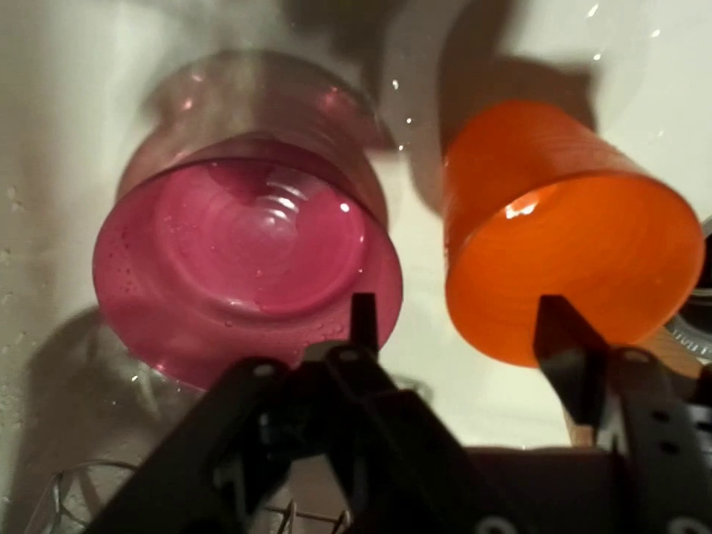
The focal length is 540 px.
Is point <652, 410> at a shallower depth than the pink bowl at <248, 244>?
yes
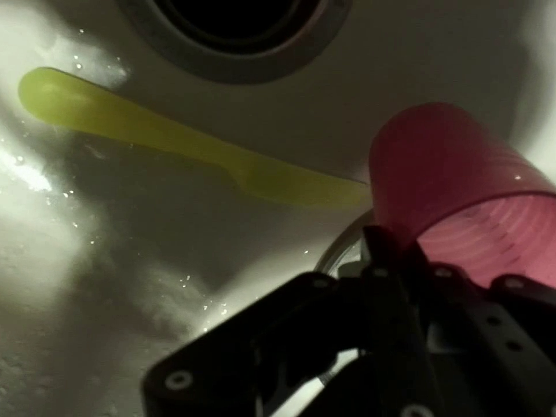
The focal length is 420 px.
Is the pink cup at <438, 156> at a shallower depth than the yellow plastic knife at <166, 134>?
yes
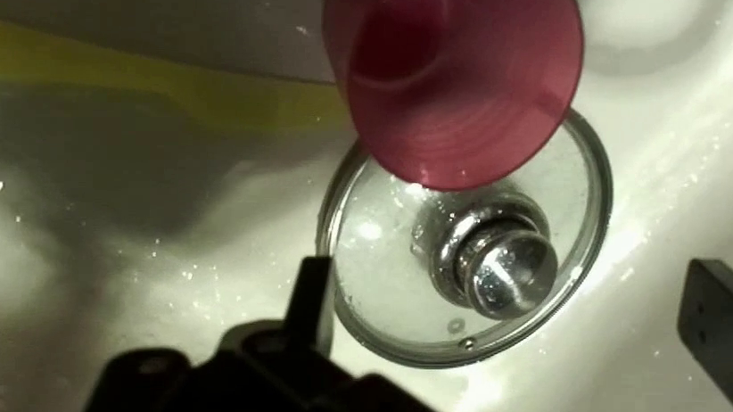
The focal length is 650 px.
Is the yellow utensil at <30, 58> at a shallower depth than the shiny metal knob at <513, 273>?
yes
